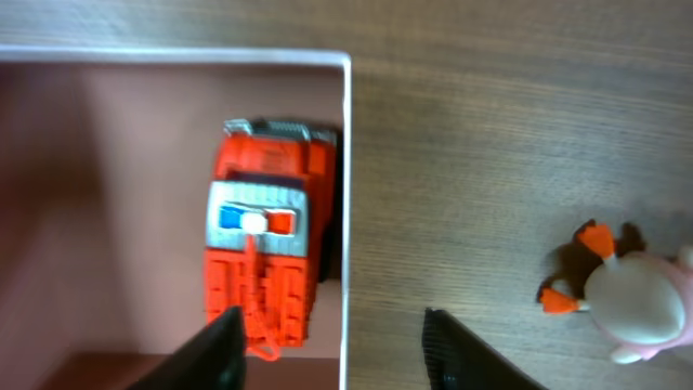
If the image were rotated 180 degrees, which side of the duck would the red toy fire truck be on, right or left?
right
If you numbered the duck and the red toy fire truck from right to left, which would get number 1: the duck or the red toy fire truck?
the duck
